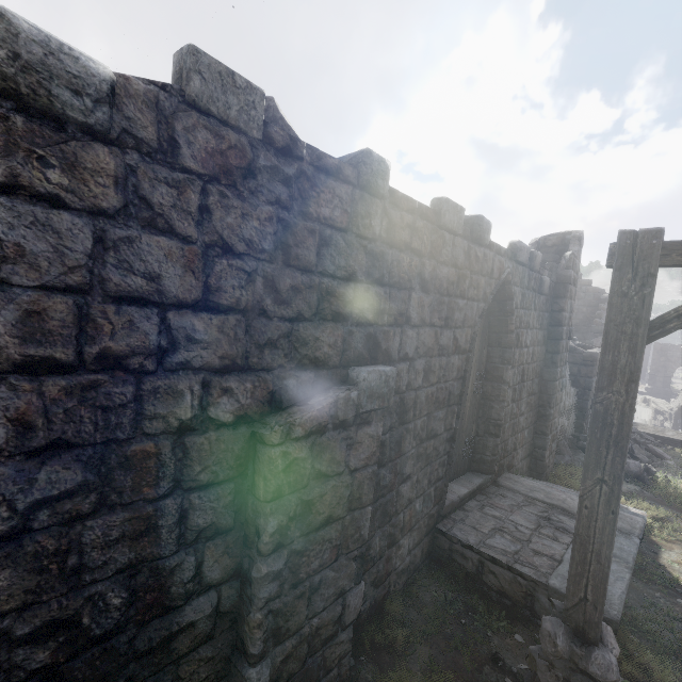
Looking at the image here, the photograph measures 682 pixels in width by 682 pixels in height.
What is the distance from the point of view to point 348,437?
10.1 ft

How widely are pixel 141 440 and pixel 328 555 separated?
2053 mm

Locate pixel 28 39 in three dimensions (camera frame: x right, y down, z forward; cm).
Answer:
(-141, -135, 153)

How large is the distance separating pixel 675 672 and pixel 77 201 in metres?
7.58

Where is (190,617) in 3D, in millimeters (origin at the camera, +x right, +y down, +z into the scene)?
(-1086, 1991, 2455)

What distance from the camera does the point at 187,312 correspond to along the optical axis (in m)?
2.19

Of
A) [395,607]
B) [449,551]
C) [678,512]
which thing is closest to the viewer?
[395,607]

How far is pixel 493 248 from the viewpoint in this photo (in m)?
5.54

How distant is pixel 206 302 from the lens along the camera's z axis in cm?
227

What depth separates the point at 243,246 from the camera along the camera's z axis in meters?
2.42

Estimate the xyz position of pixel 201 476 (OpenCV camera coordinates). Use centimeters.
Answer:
(-98, 95, 239)

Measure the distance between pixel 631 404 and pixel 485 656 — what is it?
3.57 meters

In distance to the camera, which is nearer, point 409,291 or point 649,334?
point 649,334

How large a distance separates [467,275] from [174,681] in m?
5.20

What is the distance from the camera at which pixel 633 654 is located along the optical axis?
14.2 ft

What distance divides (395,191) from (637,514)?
316 inches

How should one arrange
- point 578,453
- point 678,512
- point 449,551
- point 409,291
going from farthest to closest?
1. point 578,453
2. point 678,512
3. point 449,551
4. point 409,291

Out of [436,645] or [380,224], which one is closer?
[380,224]

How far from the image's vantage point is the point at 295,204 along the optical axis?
2.69 metres

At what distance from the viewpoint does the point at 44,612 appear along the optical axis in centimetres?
183

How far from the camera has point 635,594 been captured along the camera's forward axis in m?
5.43

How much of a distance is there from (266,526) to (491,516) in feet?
16.6

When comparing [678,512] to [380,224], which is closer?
[380,224]
